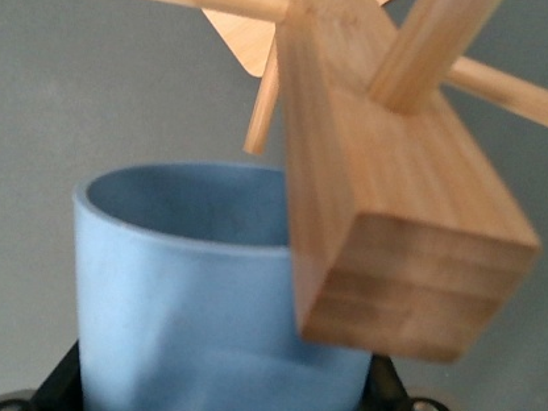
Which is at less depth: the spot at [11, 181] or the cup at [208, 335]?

Closer: the cup at [208, 335]

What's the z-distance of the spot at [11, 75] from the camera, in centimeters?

I'd estimate 39.7 cm.

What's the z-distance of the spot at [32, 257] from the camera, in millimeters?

516 mm.

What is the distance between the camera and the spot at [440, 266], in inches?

Around 2.8 in.

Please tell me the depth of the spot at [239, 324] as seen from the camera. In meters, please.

Roughly 0.099 m from the viewpoint.

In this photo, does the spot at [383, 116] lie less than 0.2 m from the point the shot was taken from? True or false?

True

